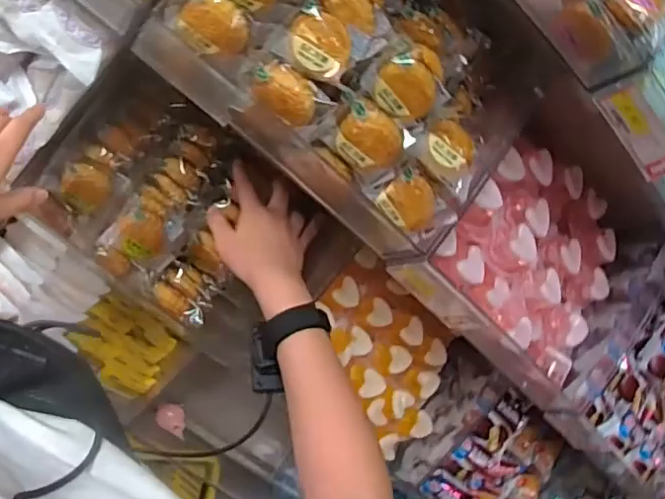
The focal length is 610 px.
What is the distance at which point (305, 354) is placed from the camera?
1.654ft

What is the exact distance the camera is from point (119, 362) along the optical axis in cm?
76.6

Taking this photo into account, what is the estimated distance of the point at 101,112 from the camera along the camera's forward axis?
0.569m

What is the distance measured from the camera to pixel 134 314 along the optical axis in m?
0.819

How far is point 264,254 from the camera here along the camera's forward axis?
0.574 m

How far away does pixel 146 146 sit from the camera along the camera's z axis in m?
0.613

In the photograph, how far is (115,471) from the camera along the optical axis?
15.96 inches

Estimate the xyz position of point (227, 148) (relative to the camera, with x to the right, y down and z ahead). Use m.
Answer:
(-0.116, -0.112, 0.659)

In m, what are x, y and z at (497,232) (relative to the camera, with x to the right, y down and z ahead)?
(0.174, -0.011, 0.621)

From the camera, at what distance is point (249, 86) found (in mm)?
449

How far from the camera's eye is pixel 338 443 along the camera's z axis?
0.456m

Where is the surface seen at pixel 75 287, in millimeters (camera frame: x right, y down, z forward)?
(-342, 58, 770)
